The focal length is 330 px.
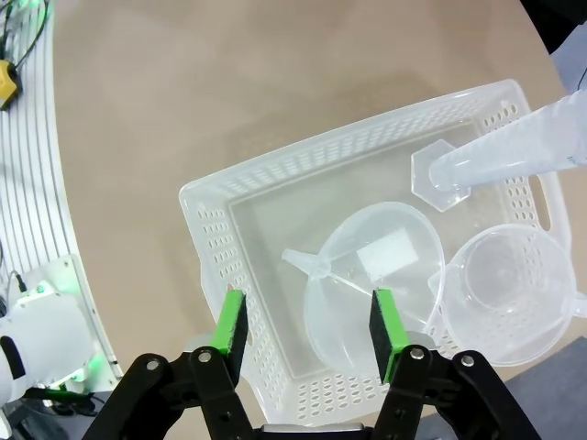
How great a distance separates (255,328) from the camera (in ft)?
0.922

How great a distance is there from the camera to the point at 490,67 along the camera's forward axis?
28.1cm

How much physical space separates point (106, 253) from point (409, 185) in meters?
0.312

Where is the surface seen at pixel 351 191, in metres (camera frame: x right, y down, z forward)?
(0.051, -0.032, 0.295)

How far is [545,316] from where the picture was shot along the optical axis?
22.8 cm

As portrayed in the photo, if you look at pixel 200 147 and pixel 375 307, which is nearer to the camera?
pixel 375 307

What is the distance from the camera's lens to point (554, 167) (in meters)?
0.123

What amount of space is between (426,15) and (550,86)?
168 millimetres

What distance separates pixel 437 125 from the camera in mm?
277

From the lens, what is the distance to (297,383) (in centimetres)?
30.1

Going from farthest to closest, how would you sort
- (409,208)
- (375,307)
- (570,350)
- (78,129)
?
(570,350), (78,129), (409,208), (375,307)

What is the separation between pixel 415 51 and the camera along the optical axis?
11.27 inches

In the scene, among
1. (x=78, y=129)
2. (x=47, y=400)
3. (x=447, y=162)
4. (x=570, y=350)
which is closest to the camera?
(x=447, y=162)

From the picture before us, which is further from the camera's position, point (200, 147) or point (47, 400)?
point (47, 400)

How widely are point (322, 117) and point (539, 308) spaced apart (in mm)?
274

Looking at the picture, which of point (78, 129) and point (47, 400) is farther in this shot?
point (47, 400)

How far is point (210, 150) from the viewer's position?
0.303 m

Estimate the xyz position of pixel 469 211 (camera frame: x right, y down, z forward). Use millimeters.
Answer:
(166, -14, 287)

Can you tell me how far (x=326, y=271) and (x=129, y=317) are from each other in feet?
0.695

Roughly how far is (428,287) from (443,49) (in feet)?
0.789

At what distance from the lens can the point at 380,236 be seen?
289 millimetres

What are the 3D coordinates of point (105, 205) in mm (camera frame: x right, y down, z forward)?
(-201, -22, 312)

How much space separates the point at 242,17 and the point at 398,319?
1.061ft
